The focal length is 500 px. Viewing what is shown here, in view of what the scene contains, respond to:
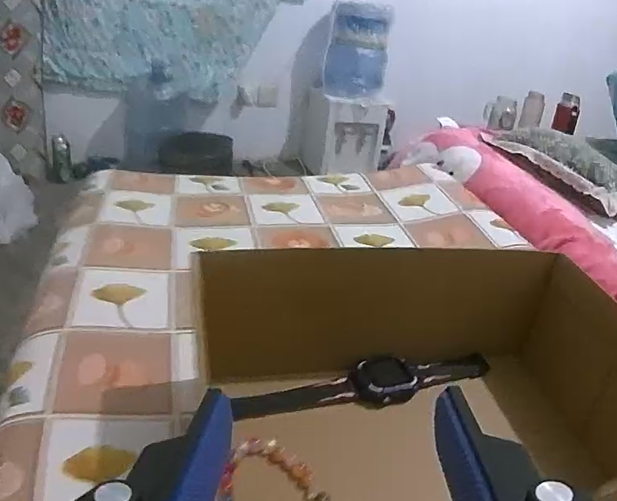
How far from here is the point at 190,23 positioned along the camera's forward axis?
180.7 cm

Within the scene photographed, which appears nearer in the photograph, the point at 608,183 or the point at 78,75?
the point at 608,183

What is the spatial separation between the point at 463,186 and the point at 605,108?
2.344 m

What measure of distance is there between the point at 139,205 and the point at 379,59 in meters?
1.507

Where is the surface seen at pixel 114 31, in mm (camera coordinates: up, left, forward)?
(863, 768, 1735)

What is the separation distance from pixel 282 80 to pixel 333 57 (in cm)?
27.4

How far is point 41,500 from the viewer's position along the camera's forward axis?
25.4 centimetres

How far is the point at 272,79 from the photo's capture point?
201.3cm

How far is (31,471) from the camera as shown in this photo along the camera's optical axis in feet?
0.887

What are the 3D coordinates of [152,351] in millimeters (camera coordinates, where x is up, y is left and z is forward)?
(-81, 129, 393)

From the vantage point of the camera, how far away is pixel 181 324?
0.428 metres

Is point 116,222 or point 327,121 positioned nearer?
point 116,222

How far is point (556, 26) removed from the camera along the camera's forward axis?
2.129m

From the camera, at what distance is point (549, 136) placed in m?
0.809

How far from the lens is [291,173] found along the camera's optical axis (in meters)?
2.135

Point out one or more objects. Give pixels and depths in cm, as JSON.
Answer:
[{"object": "cardboard box", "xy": [599, 360], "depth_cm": 33.1}, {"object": "black wristwatch", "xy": [379, 373], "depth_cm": 37.7}]

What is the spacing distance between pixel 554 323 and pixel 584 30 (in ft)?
8.212

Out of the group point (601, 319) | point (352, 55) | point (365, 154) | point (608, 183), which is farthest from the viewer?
point (365, 154)
